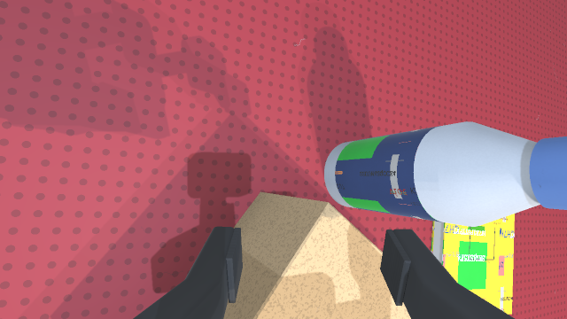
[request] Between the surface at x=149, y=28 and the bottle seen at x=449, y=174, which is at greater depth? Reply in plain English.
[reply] Depth comparison of the surface at x=149, y=28 and the bottle seen at x=449, y=174: the farther is the surface at x=149, y=28.
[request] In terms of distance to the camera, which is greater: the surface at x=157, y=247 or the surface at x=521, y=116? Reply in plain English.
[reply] Of the pair the surface at x=157, y=247 and the surface at x=521, y=116, the one farther out is the surface at x=521, y=116.
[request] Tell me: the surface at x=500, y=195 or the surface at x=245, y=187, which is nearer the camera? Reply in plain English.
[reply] In this photo, of the surface at x=500, y=195 and the surface at x=245, y=187, the one closer to the camera is the surface at x=500, y=195.
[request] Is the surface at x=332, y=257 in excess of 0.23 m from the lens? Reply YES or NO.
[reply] NO
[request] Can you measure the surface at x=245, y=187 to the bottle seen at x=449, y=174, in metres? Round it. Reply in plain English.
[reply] Straight-line distance, the surface at x=245, y=187 to the bottle seen at x=449, y=174: 0.12 m.
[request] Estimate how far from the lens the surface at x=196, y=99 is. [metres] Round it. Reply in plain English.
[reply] In camera coordinates, the surface at x=196, y=99 has a depth of 0.19 m.
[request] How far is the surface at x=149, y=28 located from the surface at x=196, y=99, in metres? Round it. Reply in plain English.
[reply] A straight line from the surface at x=149, y=28 to the surface at x=196, y=99 would be 0.05 m long.
